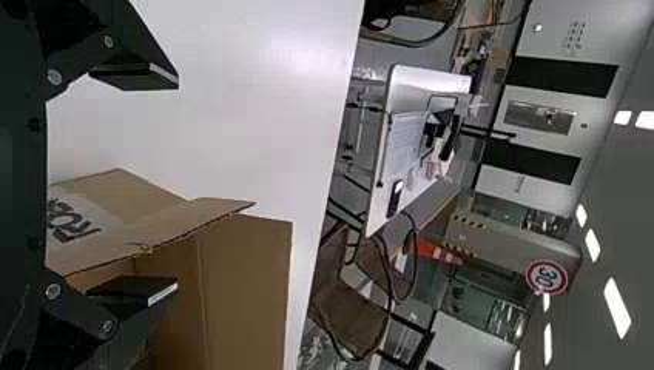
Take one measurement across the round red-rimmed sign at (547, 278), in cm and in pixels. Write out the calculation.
Actual size ≈ 40.8 cm
Edges: (547, 261), (547, 292)
Size in pixels = 292 − 261 = 31 px
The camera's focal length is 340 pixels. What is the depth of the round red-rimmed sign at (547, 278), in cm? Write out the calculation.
Distance = focal length × actual size ÷ size in pixels = 340 × 40.8 ÷ 31 = 447.5 cm
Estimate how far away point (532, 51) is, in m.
8.46
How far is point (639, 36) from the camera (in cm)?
730.3
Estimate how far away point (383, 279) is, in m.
2.06
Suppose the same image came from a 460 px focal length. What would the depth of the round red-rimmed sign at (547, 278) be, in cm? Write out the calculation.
Distance = focal length × actual size ÷ size in pixels = 460 × 40.8 ÷ 31 = 605.4 cm
